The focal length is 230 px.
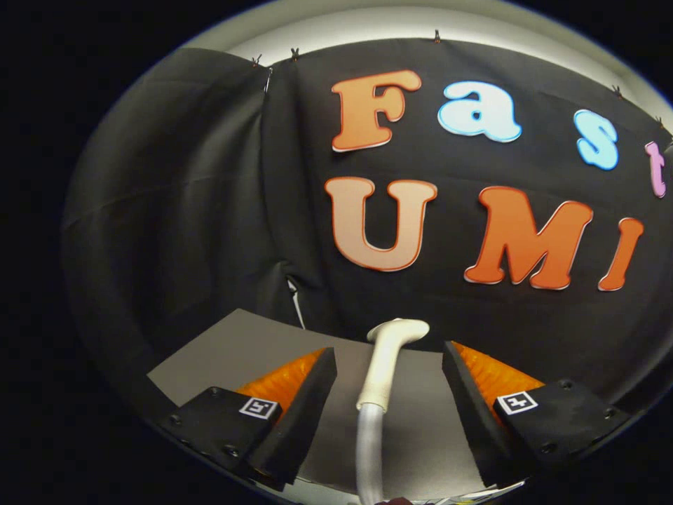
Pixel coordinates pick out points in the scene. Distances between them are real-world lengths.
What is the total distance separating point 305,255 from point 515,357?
0.95m

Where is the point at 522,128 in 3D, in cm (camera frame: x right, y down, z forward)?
(50.8, -44.1, 40.3)

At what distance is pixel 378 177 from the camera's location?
674 mm

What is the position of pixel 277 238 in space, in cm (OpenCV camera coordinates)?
(-24.1, -6.4, 91.8)

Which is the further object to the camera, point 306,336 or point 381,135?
point 381,135

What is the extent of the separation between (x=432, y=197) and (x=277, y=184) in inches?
22.35

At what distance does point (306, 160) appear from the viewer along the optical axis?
79.3cm

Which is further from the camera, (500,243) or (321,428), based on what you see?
(500,243)

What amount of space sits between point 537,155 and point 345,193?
2.079 feet

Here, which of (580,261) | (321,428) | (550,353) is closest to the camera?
(321,428)

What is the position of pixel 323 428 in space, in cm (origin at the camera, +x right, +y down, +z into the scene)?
(-3.4, 25.1, 20.5)

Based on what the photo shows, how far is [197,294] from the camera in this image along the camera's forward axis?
0.64 metres

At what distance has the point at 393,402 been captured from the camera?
245 mm

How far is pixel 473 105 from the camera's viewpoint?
460 millimetres

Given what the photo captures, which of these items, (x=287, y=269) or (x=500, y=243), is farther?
(x=287, y=269)

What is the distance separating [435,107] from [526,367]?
1.13 metres

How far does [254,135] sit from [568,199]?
112.2 centimetres

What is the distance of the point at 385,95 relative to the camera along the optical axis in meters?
0.58

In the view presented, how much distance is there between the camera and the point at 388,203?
68.1 centimetres

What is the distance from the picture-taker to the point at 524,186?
1.487 ft

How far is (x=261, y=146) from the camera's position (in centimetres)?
80.4

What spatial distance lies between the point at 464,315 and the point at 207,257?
2.893ft

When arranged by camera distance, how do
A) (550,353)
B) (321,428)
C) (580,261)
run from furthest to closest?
1. (550,353)
2. (580,261)
3. (321,428)
